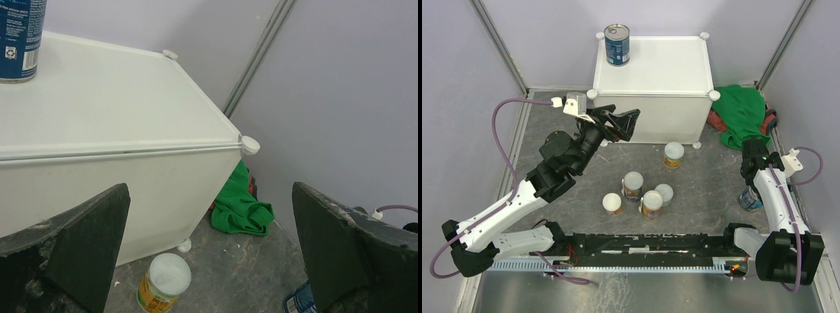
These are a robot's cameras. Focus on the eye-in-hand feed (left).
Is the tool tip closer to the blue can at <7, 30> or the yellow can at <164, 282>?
The blue can.
